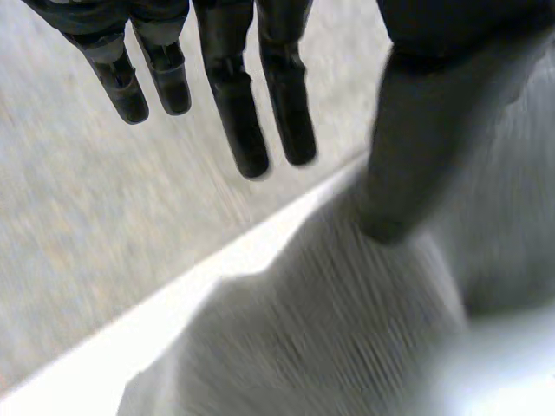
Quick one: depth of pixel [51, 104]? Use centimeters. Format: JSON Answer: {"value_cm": 56}
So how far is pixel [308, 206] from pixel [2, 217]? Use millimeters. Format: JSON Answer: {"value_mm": 522}
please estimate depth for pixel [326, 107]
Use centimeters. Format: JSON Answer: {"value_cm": 78}
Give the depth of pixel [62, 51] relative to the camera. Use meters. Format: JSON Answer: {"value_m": 0.57}
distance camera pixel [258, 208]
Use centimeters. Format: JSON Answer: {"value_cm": 72}
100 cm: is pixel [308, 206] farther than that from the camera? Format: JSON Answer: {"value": false}
